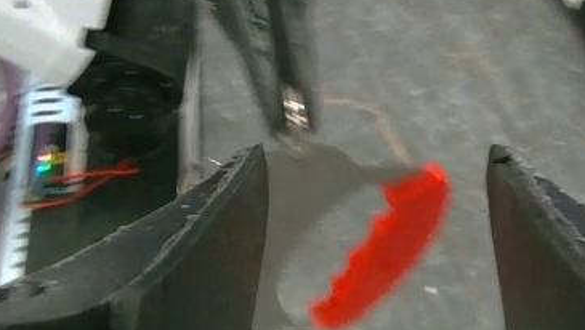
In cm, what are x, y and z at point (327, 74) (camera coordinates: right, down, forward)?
(3.1, -7.7, 58.5)

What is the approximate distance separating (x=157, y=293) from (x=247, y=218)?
0.145 ft

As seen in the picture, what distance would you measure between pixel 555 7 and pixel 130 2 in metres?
0.408

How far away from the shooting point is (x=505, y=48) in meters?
0.606

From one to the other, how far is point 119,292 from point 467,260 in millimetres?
467

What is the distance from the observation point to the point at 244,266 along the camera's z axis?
0.119 m

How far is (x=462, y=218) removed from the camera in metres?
0.532

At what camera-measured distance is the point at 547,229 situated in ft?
0.309

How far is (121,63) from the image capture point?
414 millimetres

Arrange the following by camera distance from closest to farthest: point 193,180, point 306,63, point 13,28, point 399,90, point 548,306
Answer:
point 548,306
point 306,63
point 13,28
point 193,180
point 399,90

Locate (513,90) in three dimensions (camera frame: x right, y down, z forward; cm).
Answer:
(19.5, -6.5, 58.7)

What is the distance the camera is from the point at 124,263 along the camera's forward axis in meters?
0.090

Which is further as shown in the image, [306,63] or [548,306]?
[306,63]

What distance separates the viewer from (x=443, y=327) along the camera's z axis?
496mm

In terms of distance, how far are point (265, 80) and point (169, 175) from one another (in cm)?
36.5

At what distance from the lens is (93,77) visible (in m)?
0.424

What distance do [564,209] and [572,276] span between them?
27 mm

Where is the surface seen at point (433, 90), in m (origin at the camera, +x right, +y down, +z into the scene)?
(0.122, -0.064, 0.582)

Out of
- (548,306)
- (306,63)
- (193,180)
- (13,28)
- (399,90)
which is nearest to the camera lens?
(548,306)

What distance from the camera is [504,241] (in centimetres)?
12.0

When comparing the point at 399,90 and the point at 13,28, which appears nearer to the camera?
the point at 13,28

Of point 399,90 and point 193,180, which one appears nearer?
point 193,180
